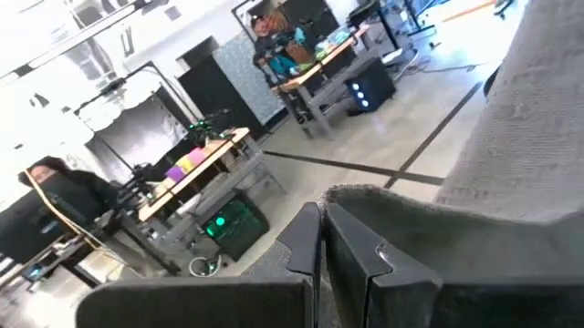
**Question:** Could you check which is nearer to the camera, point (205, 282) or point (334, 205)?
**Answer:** Point (205, 282)

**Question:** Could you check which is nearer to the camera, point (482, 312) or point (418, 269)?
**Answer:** Point (482, 312)

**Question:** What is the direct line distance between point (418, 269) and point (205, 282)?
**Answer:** 0.045 m

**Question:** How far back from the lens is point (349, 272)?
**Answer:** 0.072 m

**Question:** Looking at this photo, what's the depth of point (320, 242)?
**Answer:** 0.083 m

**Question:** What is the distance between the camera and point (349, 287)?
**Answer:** 0.073 m

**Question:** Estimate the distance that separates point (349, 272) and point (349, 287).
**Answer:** 0.004 m

